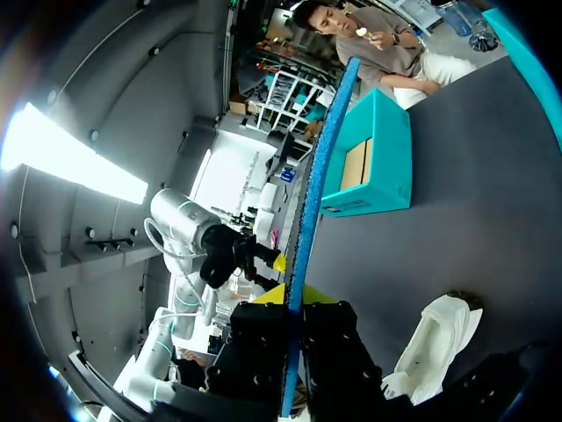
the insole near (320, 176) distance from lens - 8 cm
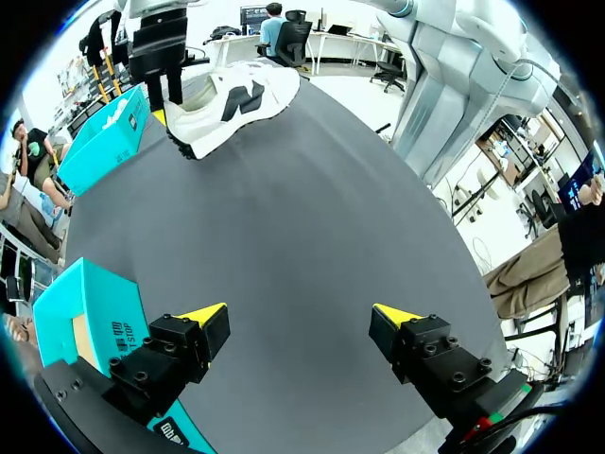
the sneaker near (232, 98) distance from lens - 26 cm
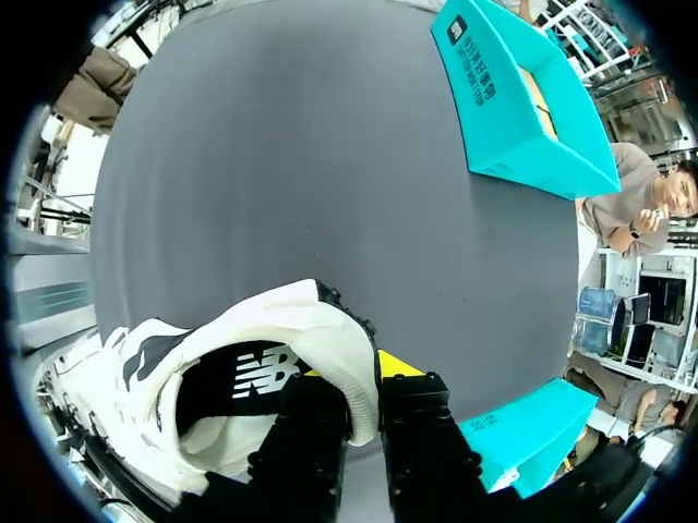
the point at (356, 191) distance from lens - 25 cm
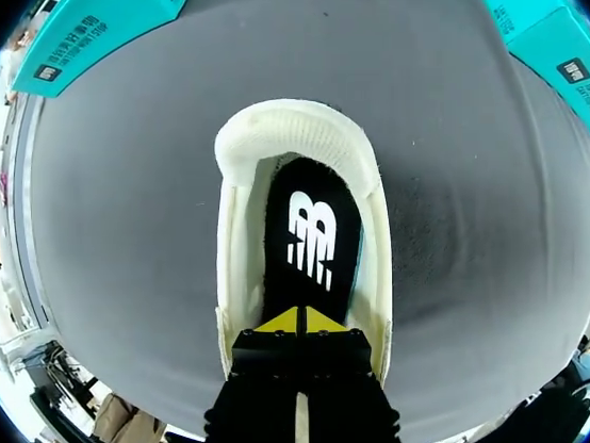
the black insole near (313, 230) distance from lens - 12 cm
